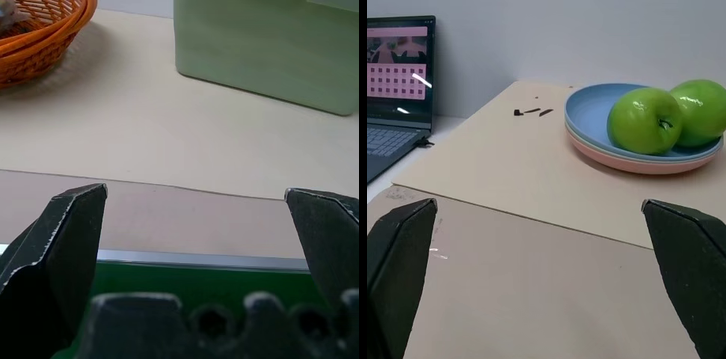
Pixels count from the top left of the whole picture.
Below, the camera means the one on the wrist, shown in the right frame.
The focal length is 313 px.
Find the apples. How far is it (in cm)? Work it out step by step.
Location: (668, 117)
Endpoints: (608, 121), (682, 121)
Span in pixels = 682 - 608 = 74 px
Real span ~ 7.5 cm
Depth = focal length * real span / span in pixels = 313 * 7.5 / 74 = 31.7 cm
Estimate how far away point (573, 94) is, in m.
0.41
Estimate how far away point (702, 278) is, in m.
0.07
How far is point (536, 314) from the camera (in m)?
0.21
